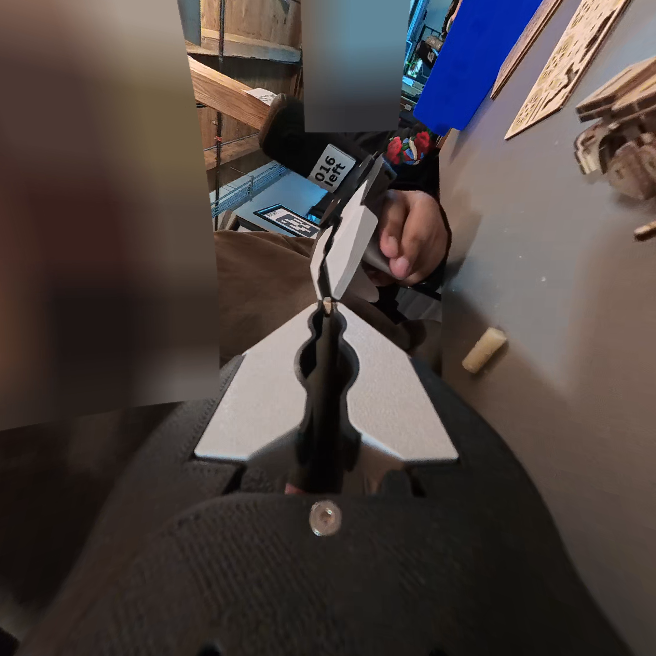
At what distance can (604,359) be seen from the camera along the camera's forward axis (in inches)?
3.59

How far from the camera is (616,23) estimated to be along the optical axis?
0.580ft

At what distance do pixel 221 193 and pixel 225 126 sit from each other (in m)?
0.950

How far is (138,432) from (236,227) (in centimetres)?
85.5

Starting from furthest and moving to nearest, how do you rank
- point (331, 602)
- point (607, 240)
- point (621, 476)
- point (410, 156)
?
1. point (410, 156)
2. point (607, 240)
3. point (621, 476)
4. point (331, 602)

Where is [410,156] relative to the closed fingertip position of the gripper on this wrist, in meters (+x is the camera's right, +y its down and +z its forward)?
(0.279, -0.565, 0.776)

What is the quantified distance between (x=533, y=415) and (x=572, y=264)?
0.233 feet

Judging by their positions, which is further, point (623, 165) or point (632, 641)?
point (623, 165)

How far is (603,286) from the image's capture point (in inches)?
4.07

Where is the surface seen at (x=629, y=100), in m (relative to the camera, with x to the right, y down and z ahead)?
(0.083, -0.062, 0.075)

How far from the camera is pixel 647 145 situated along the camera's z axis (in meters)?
0.073

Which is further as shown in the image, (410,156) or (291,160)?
(410,156)

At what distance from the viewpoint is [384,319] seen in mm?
290

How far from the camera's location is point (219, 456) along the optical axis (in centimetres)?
6.4

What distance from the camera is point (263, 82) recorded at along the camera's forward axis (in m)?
4.514

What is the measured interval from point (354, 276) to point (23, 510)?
0.231 m

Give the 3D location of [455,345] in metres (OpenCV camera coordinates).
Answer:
(0.089, 0.012, 0.191)

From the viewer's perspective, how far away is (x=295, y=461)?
0.074m

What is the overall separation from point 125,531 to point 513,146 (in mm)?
354

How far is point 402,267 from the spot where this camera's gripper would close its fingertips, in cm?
6.8

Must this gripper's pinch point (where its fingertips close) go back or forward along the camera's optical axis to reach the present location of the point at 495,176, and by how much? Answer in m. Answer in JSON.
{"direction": "forward", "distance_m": 0.111}

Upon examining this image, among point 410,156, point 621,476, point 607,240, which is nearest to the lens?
point 621,476

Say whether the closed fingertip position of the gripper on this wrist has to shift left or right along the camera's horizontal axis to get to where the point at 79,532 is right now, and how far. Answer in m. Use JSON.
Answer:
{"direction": "left", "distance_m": 0.128}

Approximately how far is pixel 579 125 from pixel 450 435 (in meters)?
0.215

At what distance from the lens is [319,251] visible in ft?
0.672

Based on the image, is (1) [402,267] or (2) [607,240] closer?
(2) [607,240]

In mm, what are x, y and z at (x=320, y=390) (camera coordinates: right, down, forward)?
(-5, 47, 206)
